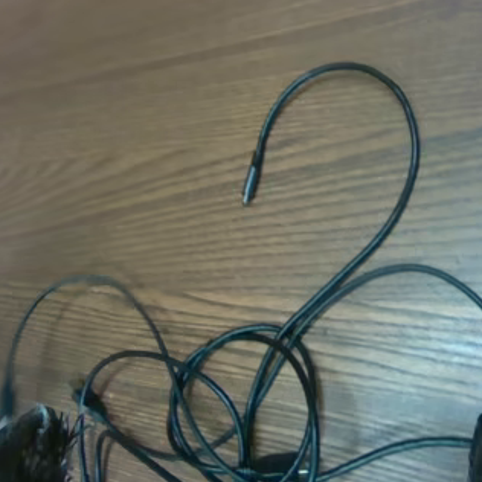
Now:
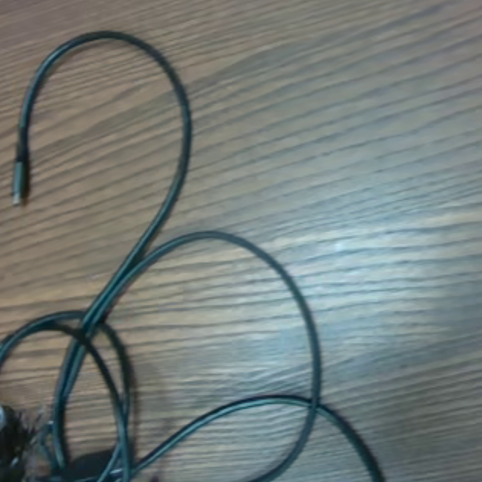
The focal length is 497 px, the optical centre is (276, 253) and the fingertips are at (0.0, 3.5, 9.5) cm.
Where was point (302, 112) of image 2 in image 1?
out of view
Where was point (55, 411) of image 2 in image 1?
[247, 410]
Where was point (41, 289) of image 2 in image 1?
[264, 296]
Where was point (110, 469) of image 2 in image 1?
[297, 468]
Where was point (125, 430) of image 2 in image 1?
[315, 435]
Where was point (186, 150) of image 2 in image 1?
[408, 188]
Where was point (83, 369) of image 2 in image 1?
[283, 380]
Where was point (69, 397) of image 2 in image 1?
[263, 401]
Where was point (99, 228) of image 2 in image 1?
[329, 254]
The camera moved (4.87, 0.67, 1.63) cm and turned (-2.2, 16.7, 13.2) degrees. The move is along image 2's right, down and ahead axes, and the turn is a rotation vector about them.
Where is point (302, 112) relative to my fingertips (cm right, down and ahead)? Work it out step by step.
In image 1: out of view, so can't triangulate
Estimated depth ≈ 29.9 cm
Right of the camera = (x - centre x) · depth / focal length = (302 - 276) · 29.9 / 497 = 1.6 cm
Down from the camera = (y - centre y) · depth / focal length = (112 - 253) · 29.9 / 497 = -8.5 cm
From the fingertips = (right, down, depth) - fingertips = (1.6, -8.5, 29.9) - (0.0, 3.5, 9.5) = (1.6, -12.0, 20.4) cm
Between the fingers? no
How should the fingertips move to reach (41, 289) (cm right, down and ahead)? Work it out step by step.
In image 1: (264, 296)
Lens distortion: small
Corrected for the turn = (264, 296) rotated by (2.2, -16.7, -13.2) degrees = (124, 297)
Disparity in x = 124 - 41 = 83 px
Pixels from centre = 124 - 276 = -152 px
Depth = (focal length · move right - pixels from centre · move ahead) / disparity = (497 · 4.87 - (-152) · 1.63) / 83 = (2420.39 - (-247.76)) / 83 = 2668.15 / 83 = 32.1 cm
Right of the camera = (x - centre x) · depth / focal length = (41 - 276) · 32.1 / 497 = -15.2 cm
Down from the camera = (y - centre y) · depth / focal length = (289 - 253) · 32.1 / 497 = 2.3 cm
From the fingertips = (right, down, depth) - fingertips = (-15.2, 2.3, 32.1) - (0.0, 3.5, 9.5) = (-15.2, -1.2, 22.6) cm
Between the fingers? no
